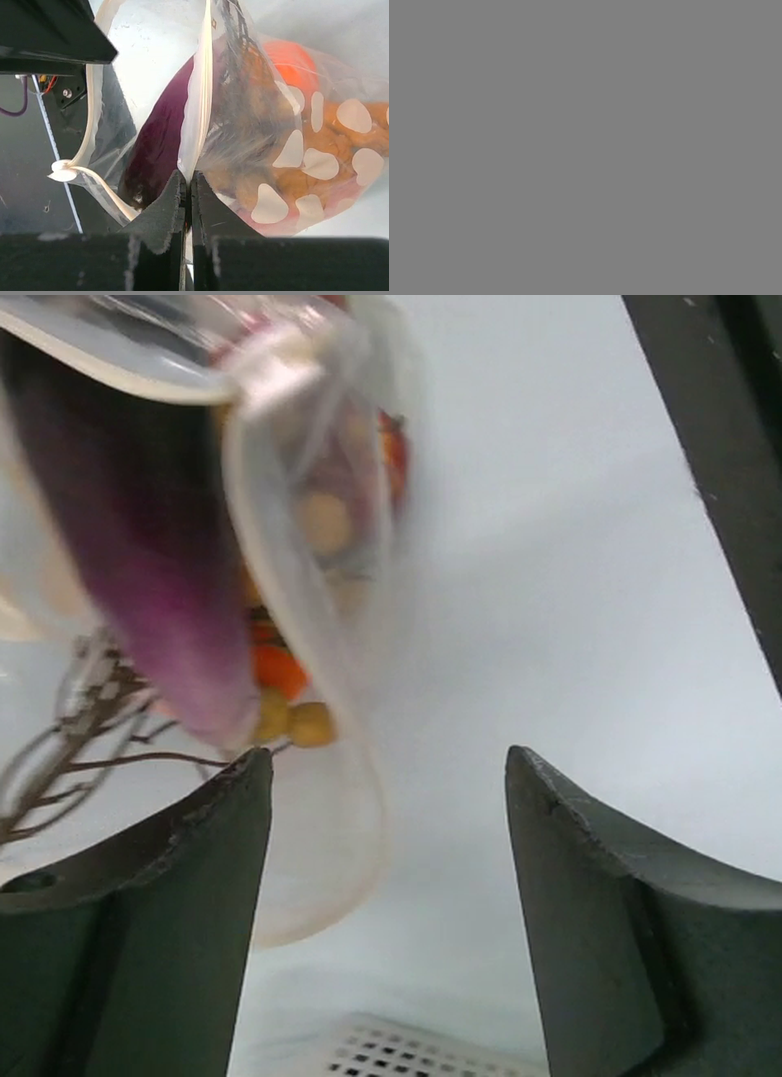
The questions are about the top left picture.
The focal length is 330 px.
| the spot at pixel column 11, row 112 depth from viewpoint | 23.4 inches. |
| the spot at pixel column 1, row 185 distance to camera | 24.2 inches. |
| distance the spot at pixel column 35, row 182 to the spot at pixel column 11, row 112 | 5.7 inches. |
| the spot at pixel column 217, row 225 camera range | 3.4 inches. |
